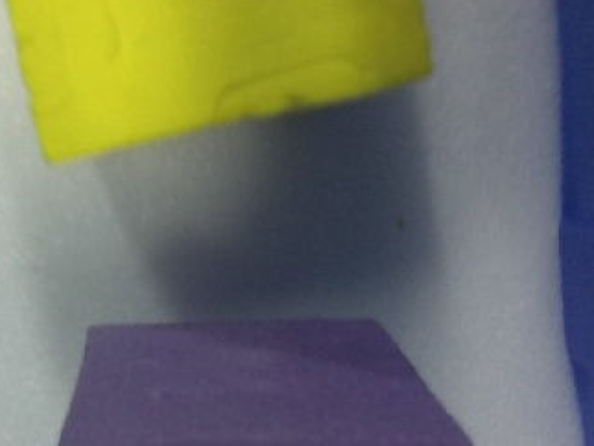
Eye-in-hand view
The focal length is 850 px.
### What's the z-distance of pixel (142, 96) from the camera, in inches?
5in.

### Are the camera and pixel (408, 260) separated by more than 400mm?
No.

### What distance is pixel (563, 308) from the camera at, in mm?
209mm.

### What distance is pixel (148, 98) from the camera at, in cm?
13cm.

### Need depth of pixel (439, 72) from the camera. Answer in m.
0.20m.

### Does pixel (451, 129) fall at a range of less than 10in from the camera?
Yes.

